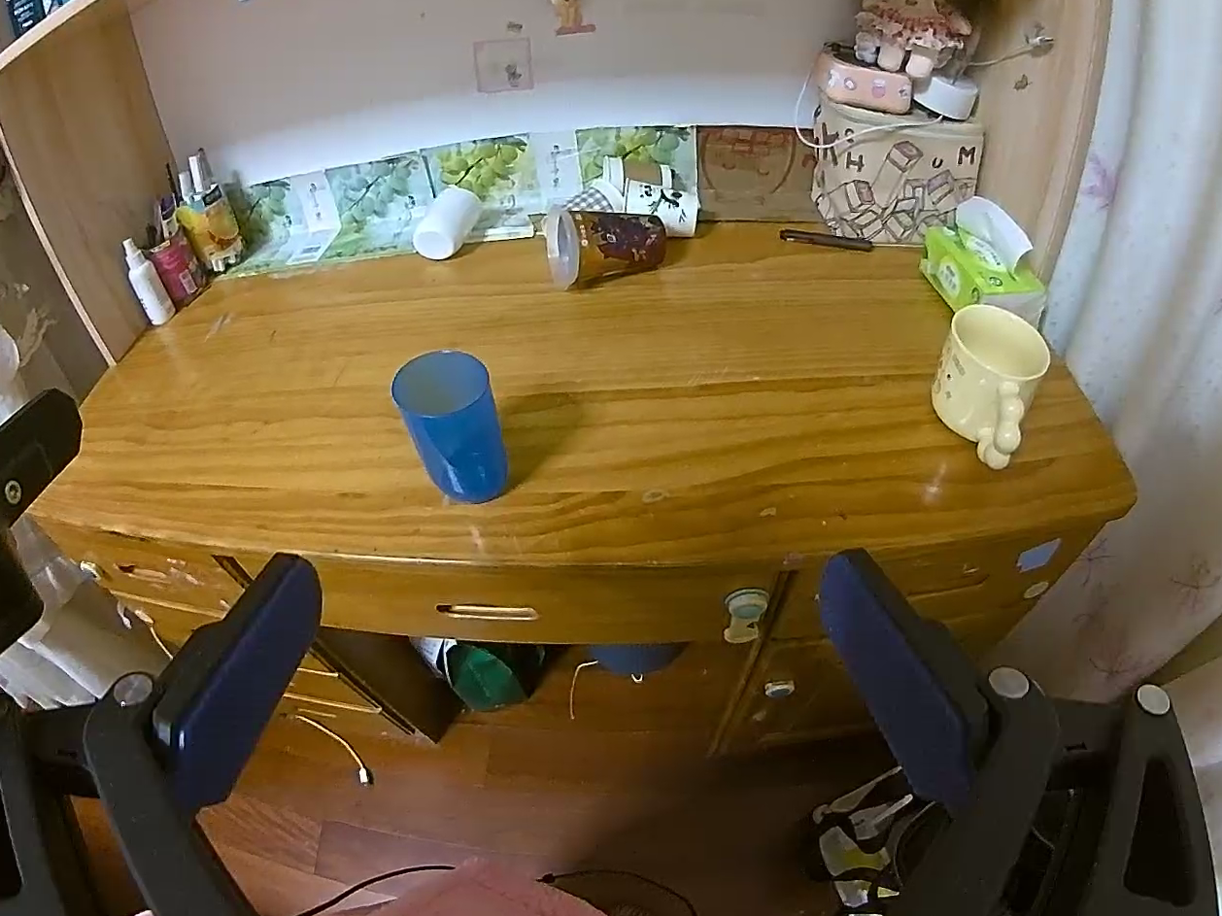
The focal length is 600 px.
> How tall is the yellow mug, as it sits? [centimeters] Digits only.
8.3
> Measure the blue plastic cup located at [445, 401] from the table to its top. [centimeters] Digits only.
10.3
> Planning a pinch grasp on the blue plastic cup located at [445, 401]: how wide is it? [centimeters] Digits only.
6.0
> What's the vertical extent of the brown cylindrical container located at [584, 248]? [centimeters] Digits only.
7.7
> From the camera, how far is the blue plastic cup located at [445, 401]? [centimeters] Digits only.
38.1
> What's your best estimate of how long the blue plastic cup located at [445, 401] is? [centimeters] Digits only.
11.7
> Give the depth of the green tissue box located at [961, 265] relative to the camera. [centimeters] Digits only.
51.0
